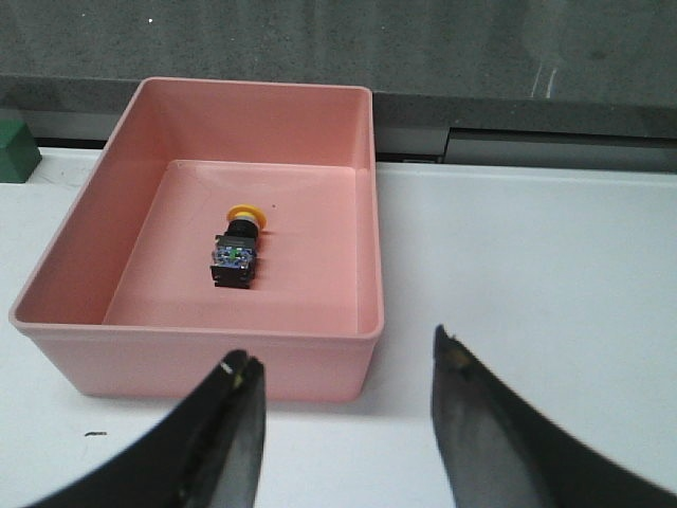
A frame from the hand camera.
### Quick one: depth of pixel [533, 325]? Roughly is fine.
I'd estimate 47 cm.

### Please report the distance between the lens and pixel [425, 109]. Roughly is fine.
Somewhere near 58 cm.

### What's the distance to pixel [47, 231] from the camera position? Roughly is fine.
Its depth is about 52 cm.

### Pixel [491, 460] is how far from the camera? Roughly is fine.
Close to 8 cm.

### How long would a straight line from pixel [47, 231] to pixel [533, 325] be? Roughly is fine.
approx 48 cm

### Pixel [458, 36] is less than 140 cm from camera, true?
Yes

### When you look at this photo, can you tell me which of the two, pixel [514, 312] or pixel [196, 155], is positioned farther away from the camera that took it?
Pixel [196, 155] is farther.

